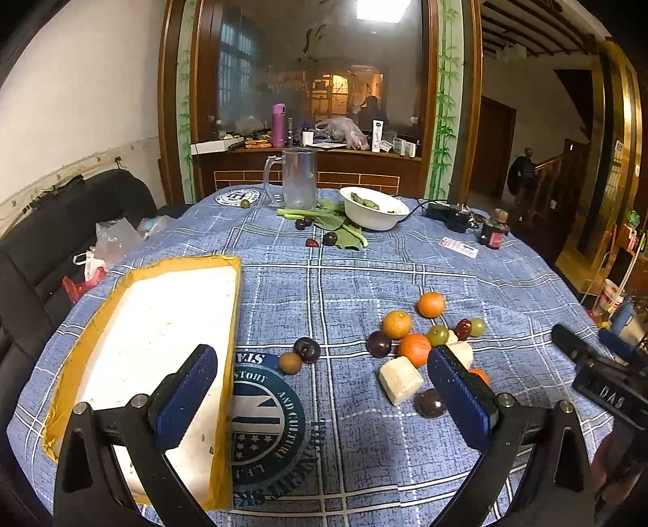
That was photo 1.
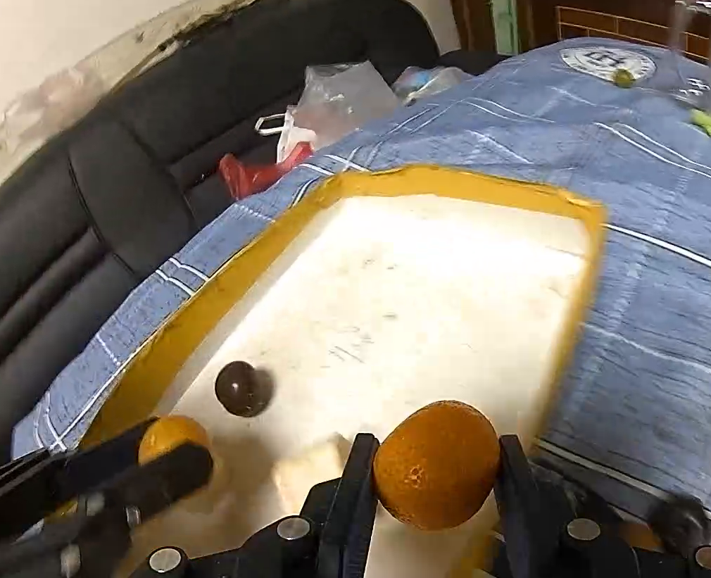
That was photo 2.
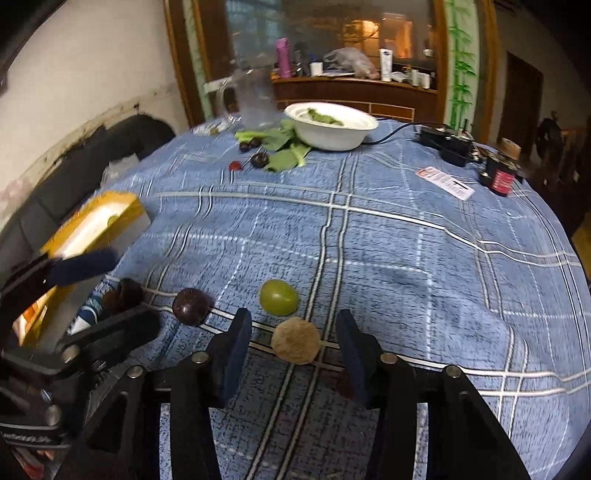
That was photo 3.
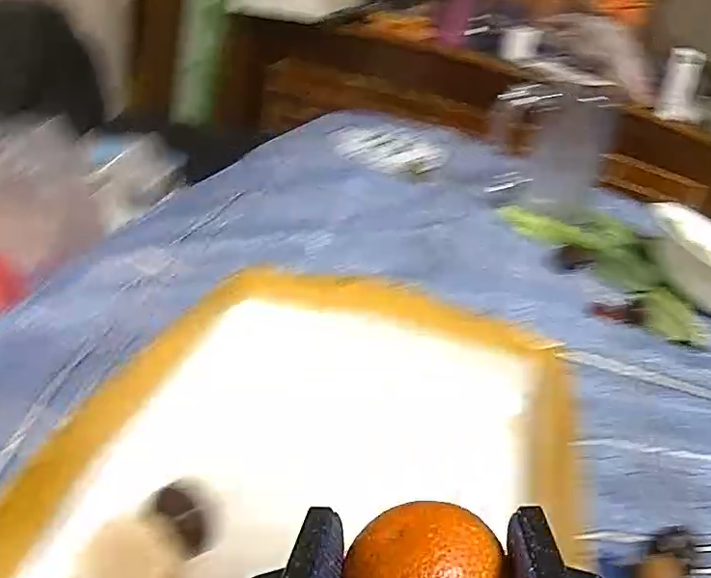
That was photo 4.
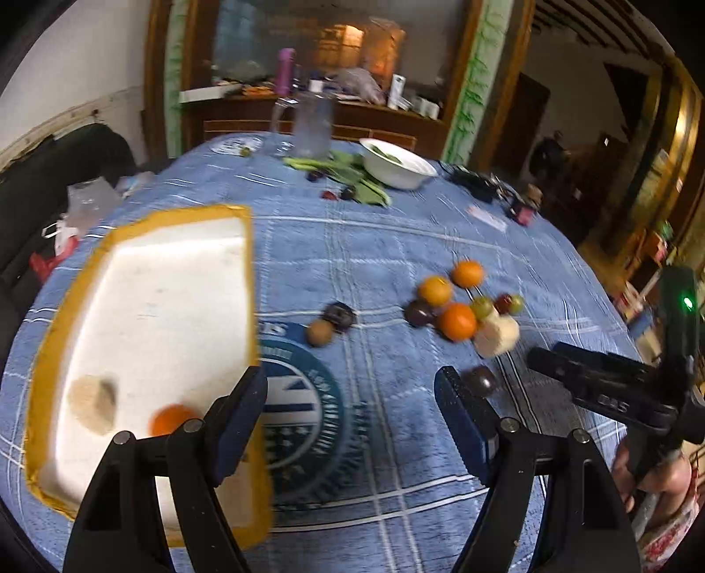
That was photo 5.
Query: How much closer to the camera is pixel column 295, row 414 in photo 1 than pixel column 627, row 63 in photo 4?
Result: 872 millimeters
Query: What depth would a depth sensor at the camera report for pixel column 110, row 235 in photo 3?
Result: approx. 192 millimeters
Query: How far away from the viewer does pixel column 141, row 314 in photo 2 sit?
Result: approx. 289 millimeters
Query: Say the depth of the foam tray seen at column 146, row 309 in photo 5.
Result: approx. 197 millimeters
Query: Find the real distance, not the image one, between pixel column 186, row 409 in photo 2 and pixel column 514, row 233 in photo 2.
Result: approx. 211 millimeters
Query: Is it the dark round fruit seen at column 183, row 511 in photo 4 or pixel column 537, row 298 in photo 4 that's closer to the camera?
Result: the dark round fruit seen at column 183, row 511 in photo 4
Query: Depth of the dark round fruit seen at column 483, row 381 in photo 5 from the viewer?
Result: approx. 190 millimeters
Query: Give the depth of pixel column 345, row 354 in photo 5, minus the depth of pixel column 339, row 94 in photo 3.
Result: -592 millimeters
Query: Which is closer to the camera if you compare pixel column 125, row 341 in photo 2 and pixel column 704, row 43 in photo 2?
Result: pixel column 125, row 341 in photo 2
